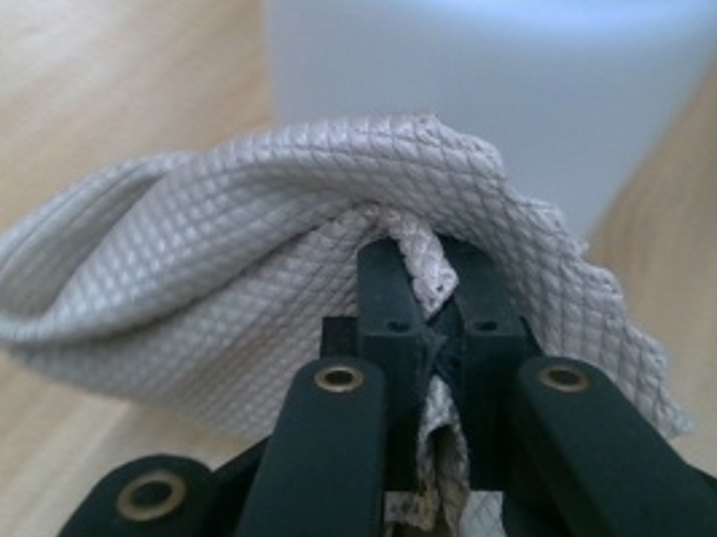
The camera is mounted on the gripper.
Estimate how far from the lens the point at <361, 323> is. Around 3.1 in.
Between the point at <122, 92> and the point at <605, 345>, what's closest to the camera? The point at <605, 345>.
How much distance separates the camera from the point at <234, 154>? Around 3.8 in.
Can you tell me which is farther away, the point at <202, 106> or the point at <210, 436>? The point at <202, 106>.
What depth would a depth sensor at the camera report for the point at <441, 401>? Around 3.2 in.
